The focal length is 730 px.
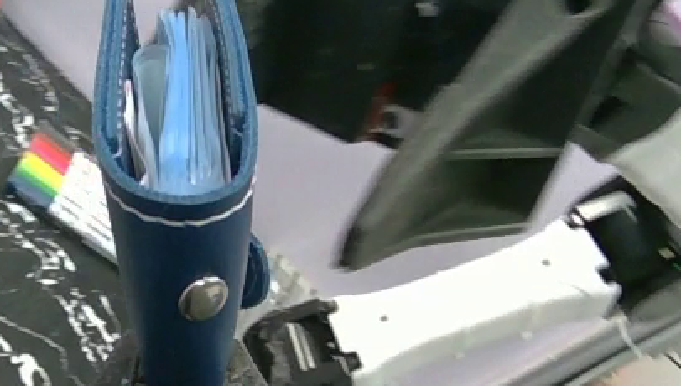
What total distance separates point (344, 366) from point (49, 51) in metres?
0.503

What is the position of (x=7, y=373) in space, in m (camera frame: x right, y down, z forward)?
(-0.230, 0.125, 0.464)

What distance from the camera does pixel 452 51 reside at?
233 millimetres

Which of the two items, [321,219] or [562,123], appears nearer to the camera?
[562,123]

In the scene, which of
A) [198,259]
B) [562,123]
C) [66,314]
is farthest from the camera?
[66,314]

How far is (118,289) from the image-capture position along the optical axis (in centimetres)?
61.1

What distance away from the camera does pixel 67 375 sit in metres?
0.505

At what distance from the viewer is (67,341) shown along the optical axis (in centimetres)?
52.5

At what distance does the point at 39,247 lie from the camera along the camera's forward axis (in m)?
0.567

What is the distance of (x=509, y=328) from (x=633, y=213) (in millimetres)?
113

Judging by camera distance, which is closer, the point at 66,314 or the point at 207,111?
the point at 207,111

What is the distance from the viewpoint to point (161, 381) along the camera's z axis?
100 mm

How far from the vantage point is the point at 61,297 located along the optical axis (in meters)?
0.550

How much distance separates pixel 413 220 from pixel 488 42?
0.044 meters

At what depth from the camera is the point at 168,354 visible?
0.097m

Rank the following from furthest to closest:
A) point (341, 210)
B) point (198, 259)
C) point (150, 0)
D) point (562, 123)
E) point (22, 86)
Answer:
point (341, 210) → point (150, 0) → point (22, 86) → point (562, 123) → point (198, 259)

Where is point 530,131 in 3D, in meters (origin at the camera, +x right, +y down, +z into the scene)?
(0.048, -0.015, 0.205)

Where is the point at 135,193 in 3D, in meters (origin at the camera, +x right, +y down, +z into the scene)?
(-0.023, 0.000, 0.080)

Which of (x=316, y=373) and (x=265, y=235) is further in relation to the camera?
(x=265, y=235)

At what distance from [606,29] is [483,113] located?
43mm

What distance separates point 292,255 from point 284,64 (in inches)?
24.27

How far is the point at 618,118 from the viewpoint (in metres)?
0.340

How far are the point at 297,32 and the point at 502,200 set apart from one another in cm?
8.2
